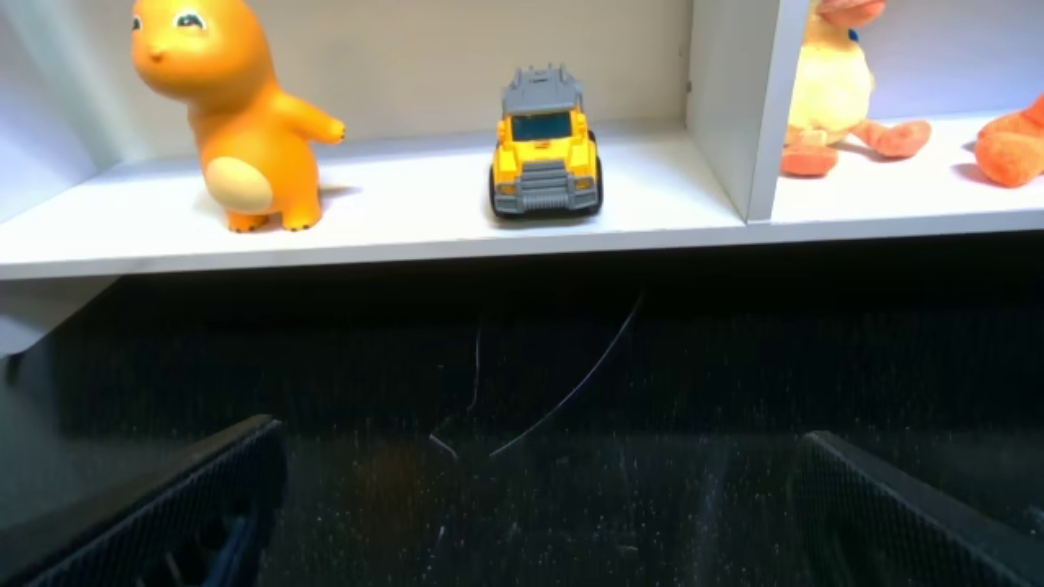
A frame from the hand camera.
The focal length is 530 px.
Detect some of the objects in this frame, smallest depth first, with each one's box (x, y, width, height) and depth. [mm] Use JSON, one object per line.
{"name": "orange plush toy", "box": [975, 96, 69, 92], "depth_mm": 277}
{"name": "yellow toy truck", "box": [489, 65, 115, 153], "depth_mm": 278}
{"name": "orange dinosaur figurine", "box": [132, 0, 214, 232], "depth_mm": 304}
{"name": "yellow plush duck", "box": [781, 0, 150, 176], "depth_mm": 316}

